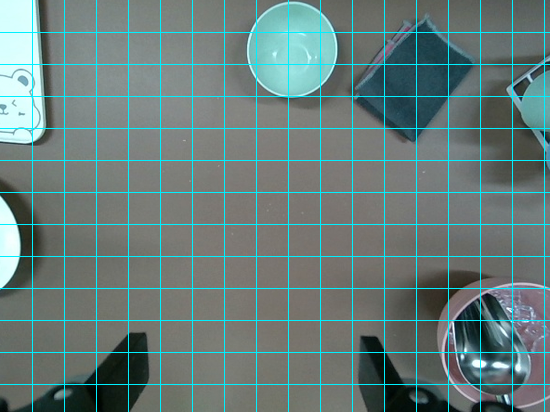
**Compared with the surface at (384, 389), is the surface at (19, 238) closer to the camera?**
Nope.

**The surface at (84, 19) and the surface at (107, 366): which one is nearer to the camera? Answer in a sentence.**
The surface at (107, 366) is nearer.

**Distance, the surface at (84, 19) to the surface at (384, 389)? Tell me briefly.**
Looks like 63.3 cm.

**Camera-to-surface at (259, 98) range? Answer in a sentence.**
The depth is 54.7 cm.

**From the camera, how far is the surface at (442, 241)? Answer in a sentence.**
It's about 56.9 cm away.

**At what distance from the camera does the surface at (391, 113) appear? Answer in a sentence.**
The depth is 52.5 cm.

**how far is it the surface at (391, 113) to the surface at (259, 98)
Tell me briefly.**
Looks like 19.7 cm.

